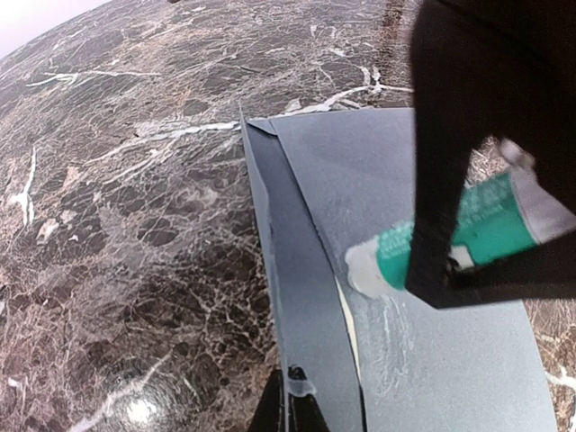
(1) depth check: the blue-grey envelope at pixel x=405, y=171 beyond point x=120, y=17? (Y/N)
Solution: N.
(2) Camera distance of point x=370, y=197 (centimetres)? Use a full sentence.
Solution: From the viewpoint of this photo, point x=370, y=197 is 13.6 centimetres away.
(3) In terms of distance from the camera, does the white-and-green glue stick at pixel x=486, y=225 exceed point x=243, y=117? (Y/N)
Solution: N.
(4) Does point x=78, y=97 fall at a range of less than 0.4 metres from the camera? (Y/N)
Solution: Y.
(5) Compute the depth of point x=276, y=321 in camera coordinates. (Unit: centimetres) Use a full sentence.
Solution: Point x=276, y=321 appears at a camera distance of 11.2 centimetres.
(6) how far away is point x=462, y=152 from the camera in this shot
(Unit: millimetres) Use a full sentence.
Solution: The range from the camera to point x=462, y=152 is 43 millimetres.
